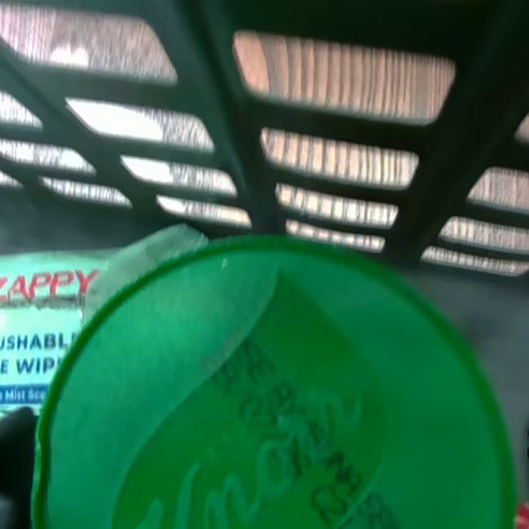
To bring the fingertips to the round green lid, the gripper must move 0 centimeters to the left, 3 centimeters up and 2 centimeters back.
